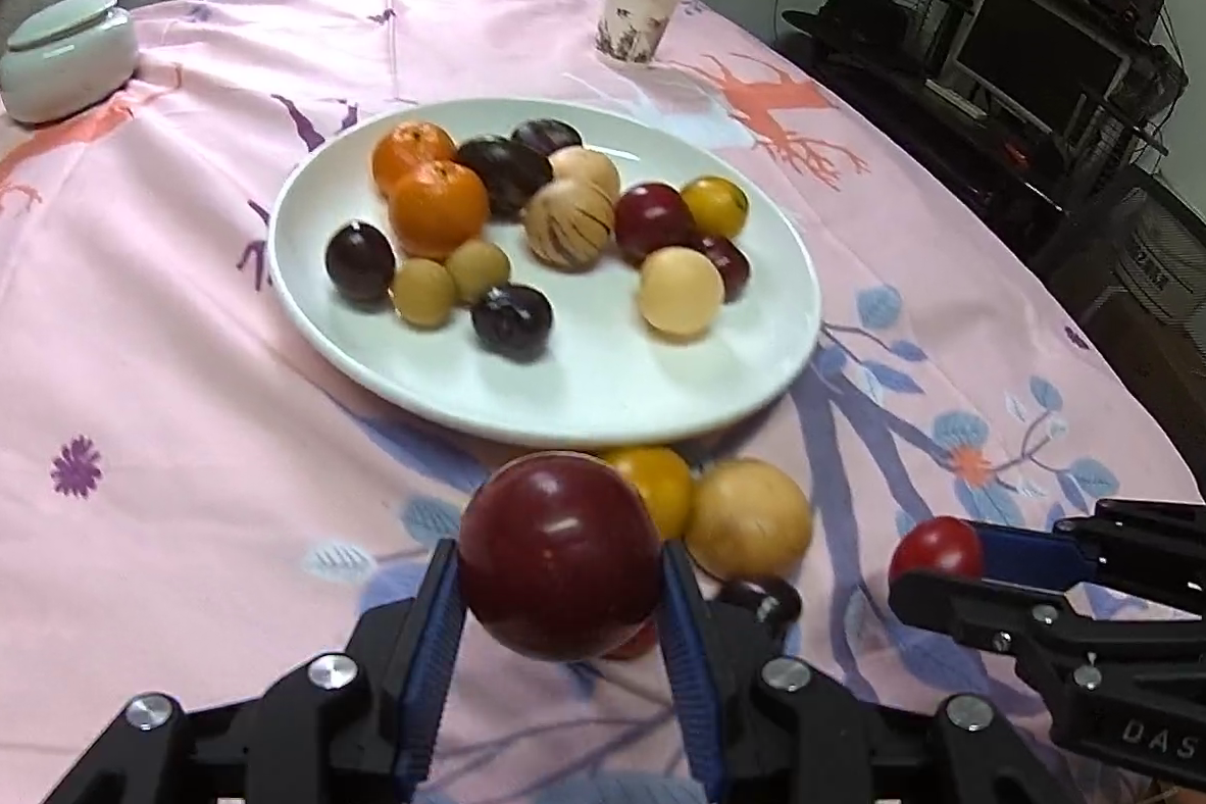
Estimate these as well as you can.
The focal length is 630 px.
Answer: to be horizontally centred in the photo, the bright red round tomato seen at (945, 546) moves left.
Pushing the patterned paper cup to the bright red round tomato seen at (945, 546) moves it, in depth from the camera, closer
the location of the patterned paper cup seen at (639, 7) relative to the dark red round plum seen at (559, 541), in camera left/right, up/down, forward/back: 69 mm to the right, 350 mm up and 353 mm forward
